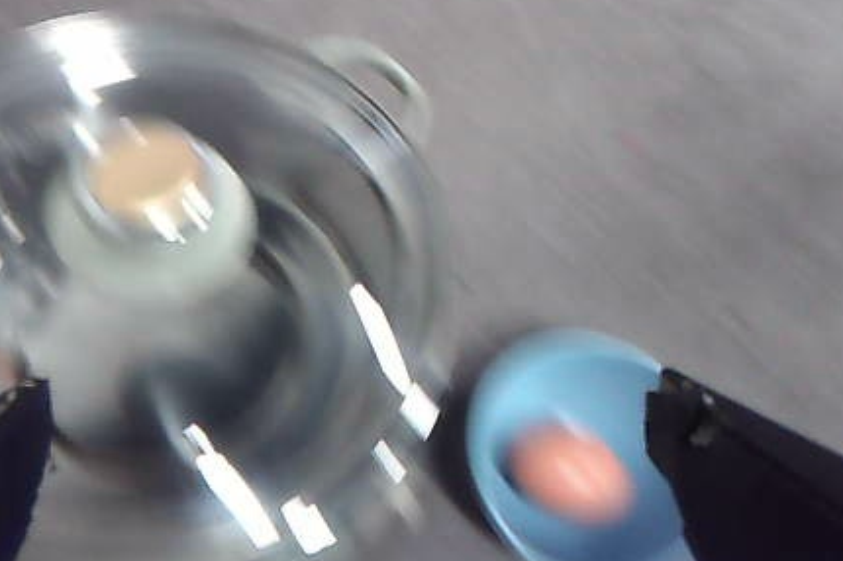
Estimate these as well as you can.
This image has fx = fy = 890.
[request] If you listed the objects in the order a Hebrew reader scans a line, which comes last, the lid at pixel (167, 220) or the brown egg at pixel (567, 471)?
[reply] The lid
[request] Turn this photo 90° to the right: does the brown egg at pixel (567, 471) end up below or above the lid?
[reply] Below
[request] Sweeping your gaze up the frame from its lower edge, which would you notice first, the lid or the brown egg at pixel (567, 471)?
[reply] The brown egg
